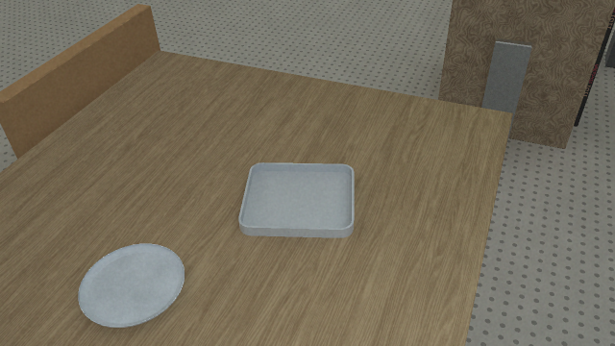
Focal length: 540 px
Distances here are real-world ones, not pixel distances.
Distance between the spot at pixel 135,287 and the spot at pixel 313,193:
15.8 inches
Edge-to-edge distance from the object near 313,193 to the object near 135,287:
5.2 inches
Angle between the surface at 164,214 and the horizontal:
0 degrees
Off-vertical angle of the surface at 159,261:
90 degrees
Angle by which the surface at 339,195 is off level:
0 degrees
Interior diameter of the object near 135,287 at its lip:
7.2 inches
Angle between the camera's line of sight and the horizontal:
40 degrees
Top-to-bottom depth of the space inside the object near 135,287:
0.4 inches
